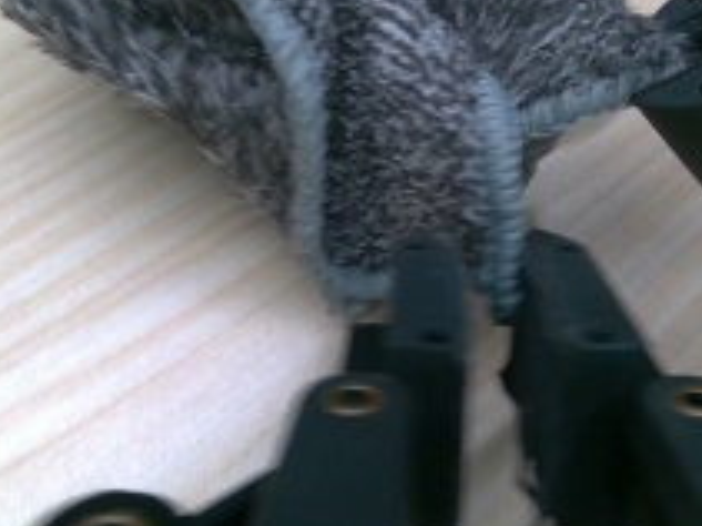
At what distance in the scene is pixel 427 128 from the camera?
0.295ft

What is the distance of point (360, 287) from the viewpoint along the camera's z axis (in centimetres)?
11.2

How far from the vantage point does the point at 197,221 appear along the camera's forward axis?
0.508 feet

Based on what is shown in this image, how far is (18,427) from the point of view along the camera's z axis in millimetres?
132

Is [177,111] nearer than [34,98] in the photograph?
Yes

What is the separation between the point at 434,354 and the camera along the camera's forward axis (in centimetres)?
7.4

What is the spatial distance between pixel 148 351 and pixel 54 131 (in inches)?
2.51

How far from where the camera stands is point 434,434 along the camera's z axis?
2.94 inches

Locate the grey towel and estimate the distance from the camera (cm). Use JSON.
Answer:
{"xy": [354, 38], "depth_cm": 9.7}

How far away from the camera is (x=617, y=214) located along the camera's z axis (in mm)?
150

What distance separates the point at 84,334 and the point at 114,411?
0.018 meters

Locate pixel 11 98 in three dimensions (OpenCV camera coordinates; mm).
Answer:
(-79, -39, 178)

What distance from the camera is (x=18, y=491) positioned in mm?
126

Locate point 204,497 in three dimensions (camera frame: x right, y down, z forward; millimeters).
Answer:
(-24, 39, 122)

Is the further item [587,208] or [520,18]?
[587,208]

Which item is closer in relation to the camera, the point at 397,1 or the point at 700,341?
the point at 397,1

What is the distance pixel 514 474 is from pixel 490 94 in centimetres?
6.7

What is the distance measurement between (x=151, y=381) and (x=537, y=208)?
0.277 feet
